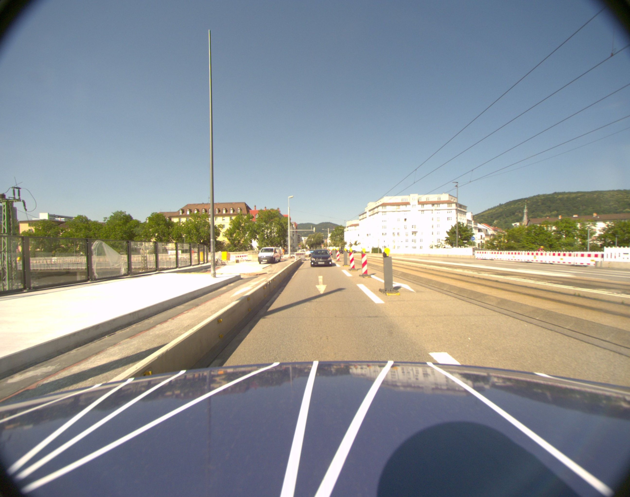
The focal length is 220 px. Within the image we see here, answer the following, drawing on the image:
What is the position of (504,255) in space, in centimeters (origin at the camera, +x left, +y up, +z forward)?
(-2030, -50, 2388)

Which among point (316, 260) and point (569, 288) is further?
point (316, 260)

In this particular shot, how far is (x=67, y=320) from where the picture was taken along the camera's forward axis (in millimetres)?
4931

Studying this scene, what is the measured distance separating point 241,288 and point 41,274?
82124mm

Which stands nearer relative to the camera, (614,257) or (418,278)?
(418,278)

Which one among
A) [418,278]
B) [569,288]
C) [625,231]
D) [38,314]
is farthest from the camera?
[625,231]

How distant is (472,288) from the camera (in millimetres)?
7520

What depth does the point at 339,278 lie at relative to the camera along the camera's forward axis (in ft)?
39.0

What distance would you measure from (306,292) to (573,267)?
2166 cm

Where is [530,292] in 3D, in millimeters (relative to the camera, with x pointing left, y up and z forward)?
(-6389, -1245, 6591)

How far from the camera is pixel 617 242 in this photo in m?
58.3

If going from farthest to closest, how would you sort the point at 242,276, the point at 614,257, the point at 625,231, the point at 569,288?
the point at 625,231 → the point at 614,257 → the point at 242,276 → the point at 569,288

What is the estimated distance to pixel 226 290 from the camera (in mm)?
9841

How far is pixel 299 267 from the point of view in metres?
19.0

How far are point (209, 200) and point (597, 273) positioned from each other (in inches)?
854

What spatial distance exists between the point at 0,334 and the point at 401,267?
1614 cm

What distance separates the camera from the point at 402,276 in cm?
1107

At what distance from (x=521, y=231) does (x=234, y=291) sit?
84007 millimetres

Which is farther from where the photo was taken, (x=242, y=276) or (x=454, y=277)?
(x=242, y=276)

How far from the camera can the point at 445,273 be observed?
11537mm

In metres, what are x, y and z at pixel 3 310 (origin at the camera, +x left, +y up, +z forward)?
(7.93, -1.52, 5.61)

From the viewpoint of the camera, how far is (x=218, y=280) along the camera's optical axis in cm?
1079

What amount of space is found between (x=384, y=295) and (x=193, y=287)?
24.7 feet
